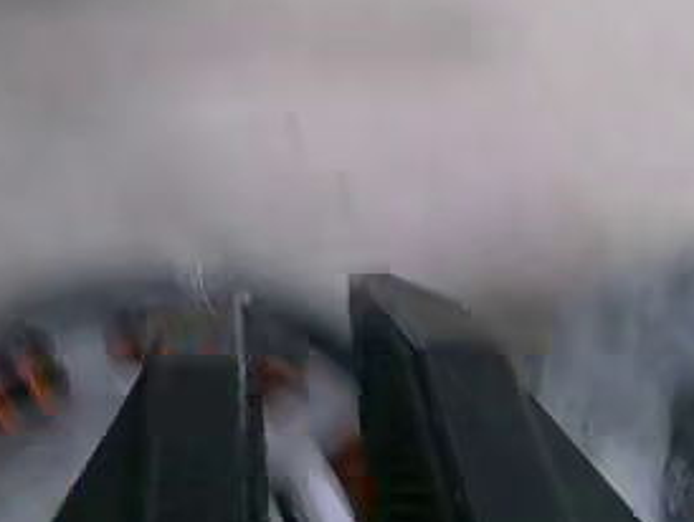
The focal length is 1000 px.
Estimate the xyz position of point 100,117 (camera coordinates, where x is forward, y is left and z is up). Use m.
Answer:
(0.199, 0.050, 0.029)

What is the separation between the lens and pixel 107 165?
190 mm

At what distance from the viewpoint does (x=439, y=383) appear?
0.076 meters

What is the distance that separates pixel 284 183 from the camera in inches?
7.38

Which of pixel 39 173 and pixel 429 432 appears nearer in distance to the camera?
pixel 429 432

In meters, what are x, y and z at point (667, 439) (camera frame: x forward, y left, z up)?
(0.149, -0.045, -0.025)

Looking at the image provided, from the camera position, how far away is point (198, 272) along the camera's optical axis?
0.171 metres

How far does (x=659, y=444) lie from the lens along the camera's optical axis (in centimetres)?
14.8

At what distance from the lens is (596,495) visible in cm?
7.0

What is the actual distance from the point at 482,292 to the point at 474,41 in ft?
0.220

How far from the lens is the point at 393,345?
0.269 ft

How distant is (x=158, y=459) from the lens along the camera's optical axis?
0.068 metres

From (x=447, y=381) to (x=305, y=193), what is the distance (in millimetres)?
113

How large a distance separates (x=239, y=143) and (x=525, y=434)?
5.18 inches

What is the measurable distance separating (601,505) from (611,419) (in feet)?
0.272

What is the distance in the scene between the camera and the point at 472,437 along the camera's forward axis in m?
0.071

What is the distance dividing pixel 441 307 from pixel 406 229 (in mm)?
93

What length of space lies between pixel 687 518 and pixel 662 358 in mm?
25

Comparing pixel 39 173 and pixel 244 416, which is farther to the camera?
pixel 39 173

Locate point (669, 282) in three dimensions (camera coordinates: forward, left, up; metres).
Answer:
(0.167, -0.051, -0.003)
